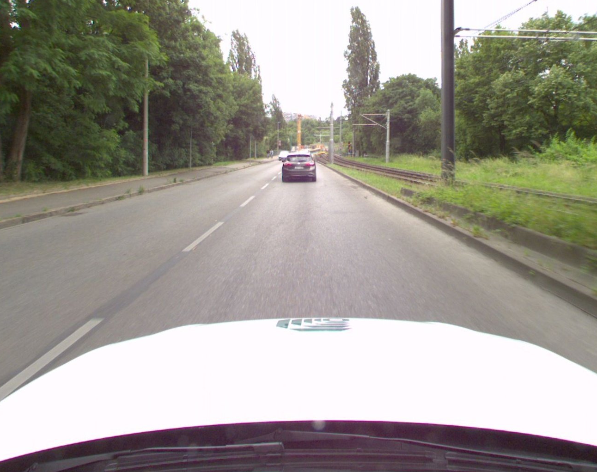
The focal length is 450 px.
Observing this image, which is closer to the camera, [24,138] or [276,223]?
[276,223]

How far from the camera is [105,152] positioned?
830 inches

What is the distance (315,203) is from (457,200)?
5.03m

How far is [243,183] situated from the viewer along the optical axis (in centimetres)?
2312

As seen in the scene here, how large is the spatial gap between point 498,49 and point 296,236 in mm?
36440

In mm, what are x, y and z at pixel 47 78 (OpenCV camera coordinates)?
(-7659, -4711, 13156)

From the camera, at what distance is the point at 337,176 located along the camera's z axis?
27526 mm

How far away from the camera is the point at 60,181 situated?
1957cm

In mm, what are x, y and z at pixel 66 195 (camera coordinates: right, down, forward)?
(-7802, -1383, 15263)

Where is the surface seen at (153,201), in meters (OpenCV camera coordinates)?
(-4.77, -1.15, 14.89)

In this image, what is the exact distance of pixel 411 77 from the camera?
204 feet

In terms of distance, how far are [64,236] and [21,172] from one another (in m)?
10.3

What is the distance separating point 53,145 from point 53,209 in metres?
6.97

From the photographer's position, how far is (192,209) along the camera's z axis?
12.7m

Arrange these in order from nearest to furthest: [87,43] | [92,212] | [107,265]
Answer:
[107,265] → [92,212] → [87,43]

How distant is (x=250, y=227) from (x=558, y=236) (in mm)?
5807

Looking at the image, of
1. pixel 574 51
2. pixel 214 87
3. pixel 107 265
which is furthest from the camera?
pixel 574 51

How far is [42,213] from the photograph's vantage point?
11.4 meters

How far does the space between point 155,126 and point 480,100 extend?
2667cm

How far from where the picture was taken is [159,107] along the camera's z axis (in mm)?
33510

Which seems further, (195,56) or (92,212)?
(195,56)

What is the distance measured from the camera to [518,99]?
32.9 metres

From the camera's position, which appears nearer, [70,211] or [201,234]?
[201,234]
